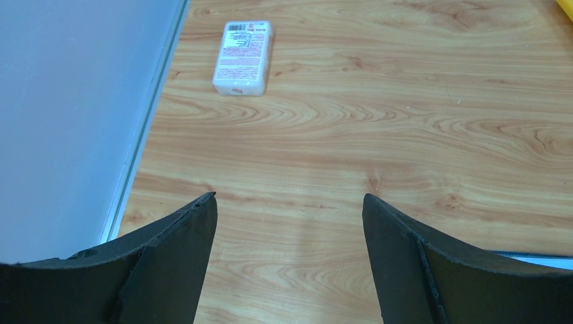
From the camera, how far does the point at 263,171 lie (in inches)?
15.04

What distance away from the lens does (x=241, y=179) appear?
1.255ft

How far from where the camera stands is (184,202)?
15.06 inches

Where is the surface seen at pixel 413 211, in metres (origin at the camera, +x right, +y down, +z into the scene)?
(0.143, 0.055, 0.340)

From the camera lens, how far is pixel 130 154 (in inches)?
18.23

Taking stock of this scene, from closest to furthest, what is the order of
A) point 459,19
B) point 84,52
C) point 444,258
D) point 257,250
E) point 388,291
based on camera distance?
point 444,258, point 388,291, point 257,250, point 84,52, point 459,19

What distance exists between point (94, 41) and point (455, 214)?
506 millimetres

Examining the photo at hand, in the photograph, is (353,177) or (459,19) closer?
(353,177)

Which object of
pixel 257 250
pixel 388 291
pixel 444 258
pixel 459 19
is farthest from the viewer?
pixel 459 19

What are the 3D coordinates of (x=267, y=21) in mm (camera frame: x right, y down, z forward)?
(-36, -209, 424)

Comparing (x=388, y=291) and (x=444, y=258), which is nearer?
(x=444, y=258)

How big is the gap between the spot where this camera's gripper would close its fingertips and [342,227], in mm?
214

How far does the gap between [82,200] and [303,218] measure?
11.90 inches

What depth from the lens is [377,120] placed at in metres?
0.383

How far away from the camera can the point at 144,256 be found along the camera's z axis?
0.074 meters

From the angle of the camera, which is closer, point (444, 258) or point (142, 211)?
point (444, 258)

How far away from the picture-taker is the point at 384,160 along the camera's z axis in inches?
14.34

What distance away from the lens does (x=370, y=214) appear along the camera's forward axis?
134 mm

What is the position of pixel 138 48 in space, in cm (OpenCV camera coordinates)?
(-24.6, -18.7, 46.3)

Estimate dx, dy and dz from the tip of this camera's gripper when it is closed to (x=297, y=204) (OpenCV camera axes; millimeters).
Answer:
(9, 32, 213)

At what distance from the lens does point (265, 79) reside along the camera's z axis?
1.356 feet

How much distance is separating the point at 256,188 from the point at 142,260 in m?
0.303

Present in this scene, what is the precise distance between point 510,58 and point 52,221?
2.046 ft

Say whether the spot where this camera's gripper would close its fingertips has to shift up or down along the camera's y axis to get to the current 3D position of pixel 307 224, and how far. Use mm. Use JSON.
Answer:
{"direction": "down", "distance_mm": 54}

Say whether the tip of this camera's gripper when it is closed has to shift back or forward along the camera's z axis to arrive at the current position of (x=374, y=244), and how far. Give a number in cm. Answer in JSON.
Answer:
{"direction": "back", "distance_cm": 2.2}

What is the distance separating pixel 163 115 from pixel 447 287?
1.440 ft

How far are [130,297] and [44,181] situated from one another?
1.225ft
